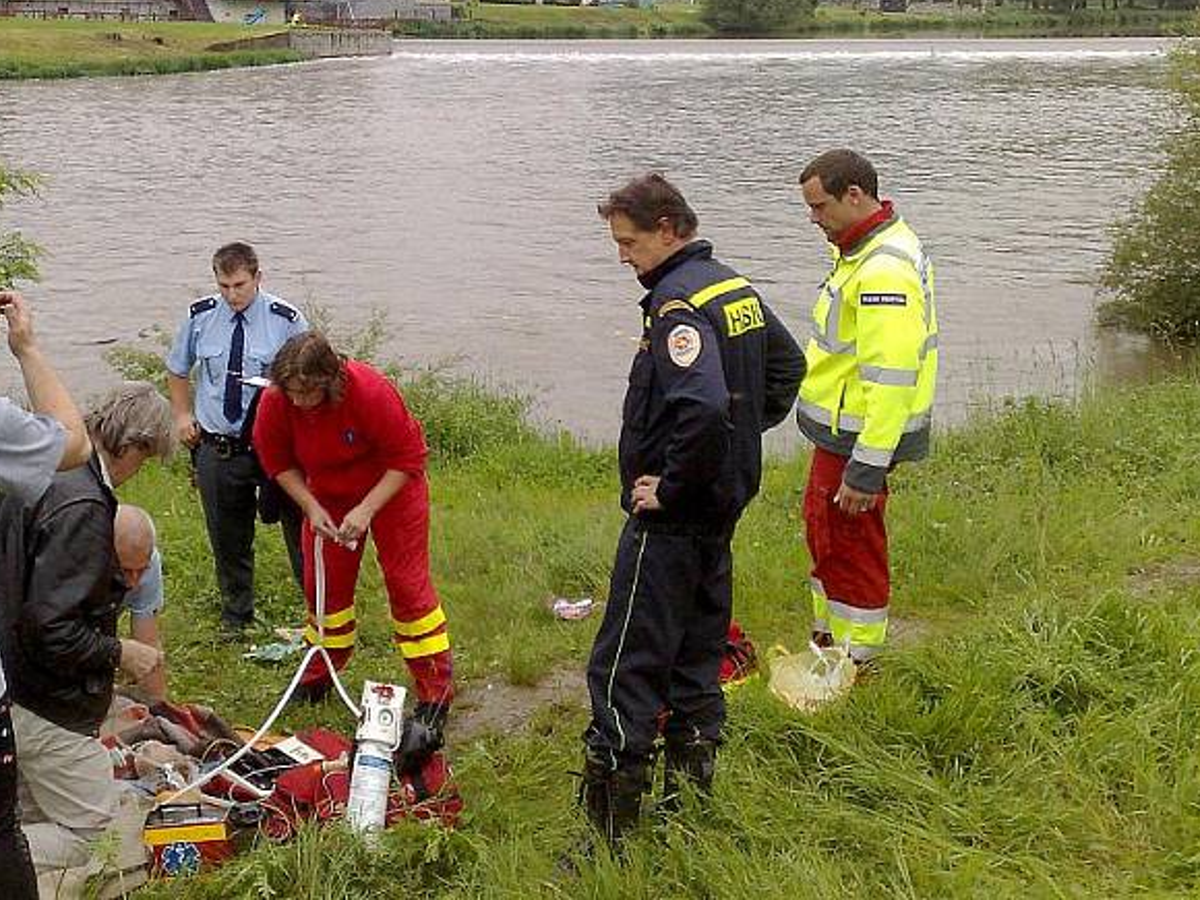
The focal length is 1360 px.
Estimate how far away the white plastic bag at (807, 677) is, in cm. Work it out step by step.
Edge pixels: (768, 676), (856, 676)
Physical size ≈ 32.8 cm
Size in pixels = 856 - 768 = 88 px
Depth = focal length × physical size / size in pixels = 1360 × 32.8 / 88 = 506.9 cm
